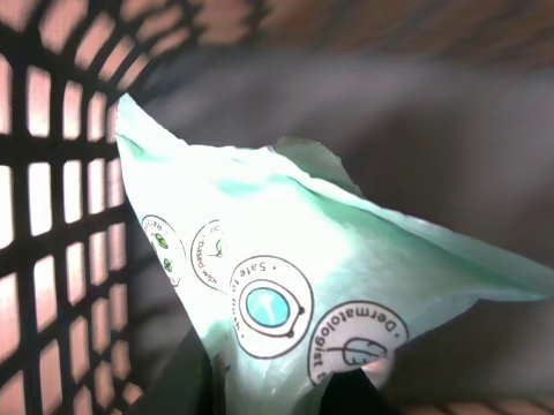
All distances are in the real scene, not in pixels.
Measured point to point, pixel (x=427, y=393) and pixel (x=479, y=351) are forty-three millimetres apart.
Measured point to point, pixel (x=224, y=25) and pixel (x=352, y=375) are one hundred seventy-seven millimetres apart.
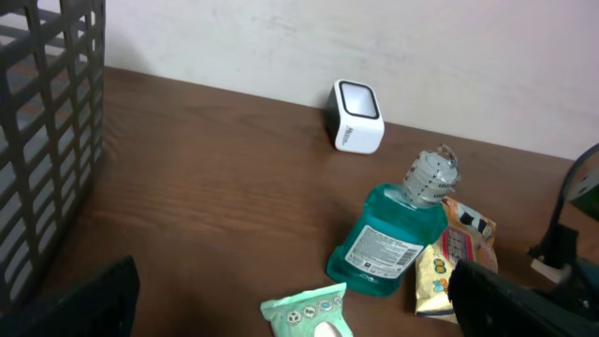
Measured point to point, pixel (x=334, y=109) and pixel (x=514, y=64) are four hundred sixteen millimetres apart.
Measured point to point, pixel (x=163, y=220) and pixel (x=397, y=309) are two hundred seventy-four millimetres apart.
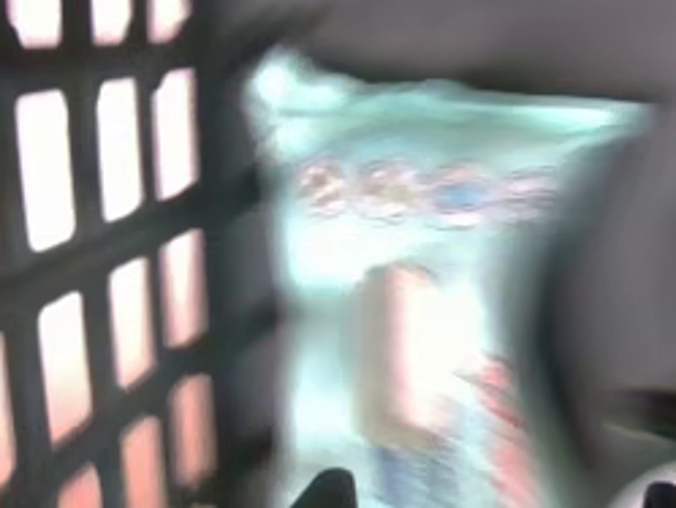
Measured point to point, pixel (x=454, y=169) and pixel (x=449, y=490) are seventy-six millimetres apart.
Measured point to point, pixel (x=145, y=302) and pixel (x=481, y=85) are ninety-two millimetres apart.
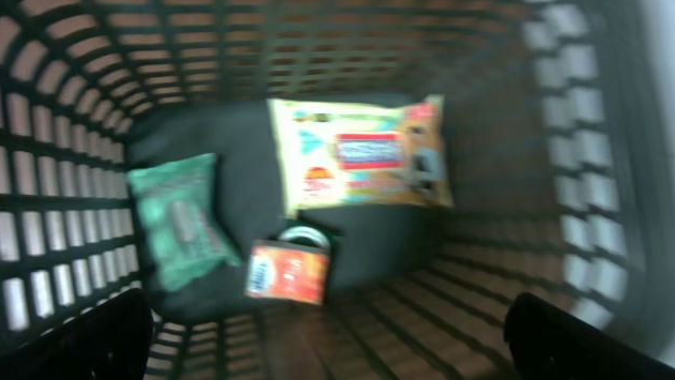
Measured point to point, pixel (x=446, y=269) and pixel (x=129, y=198) are three hundred fifty-seven millimetres apart.
Measured point to point, pixel (x=511, y=293) and pixel (x=487, y=342) are seventy-eight millimetres apart.
